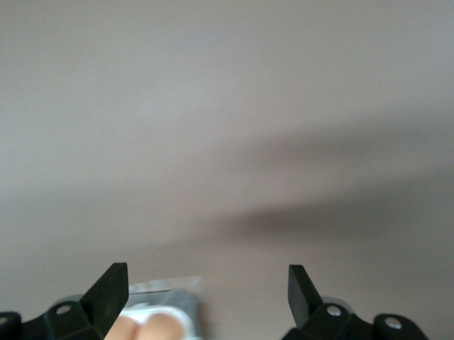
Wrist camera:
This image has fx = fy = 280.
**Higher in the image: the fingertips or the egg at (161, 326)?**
the fingertips

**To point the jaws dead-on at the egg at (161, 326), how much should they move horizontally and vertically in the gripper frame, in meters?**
left 0.052 meters and down 0.096 meters

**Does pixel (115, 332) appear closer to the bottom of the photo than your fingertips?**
yes

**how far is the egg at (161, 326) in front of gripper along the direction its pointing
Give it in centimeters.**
~8.2 centimeters

